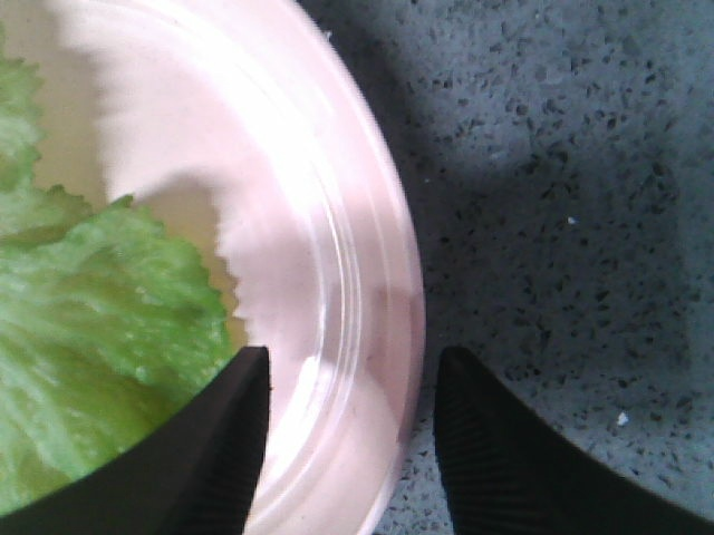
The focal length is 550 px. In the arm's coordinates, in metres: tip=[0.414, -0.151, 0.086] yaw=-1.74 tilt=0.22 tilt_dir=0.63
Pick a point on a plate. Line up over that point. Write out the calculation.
Plate: pixel (214, 110)
Where the gripper would land: (364, 359)
Gap right in the image ≈ -0.039 m
Gap up in the image ≈ 0.058 m
Image right, in the arm's axes = (cos(yaw), sin(yaw)) = (cos(-1.74), sin(-1.74)) = (-0.168, -0.986)
Image up, in the arm's axes = (-sin(yaw), cos(yaw)) = (0.986, -0.168)
Move = gap right × image right + gap up × image up = -0.039 × (-0.168, -0.986) + 0.058 × (0.986, -0.168) = (0.064, 0.029) m
Target = tip + move = (0.414, -0.151) + (0.064, 0.029) = (0.478, -0.122) m
Length of the move = √(0.064² + 0.029²) = 0.070 m
Lined up to begin with (within 0.02 m)? 0.070 ≥ 0.02, so no
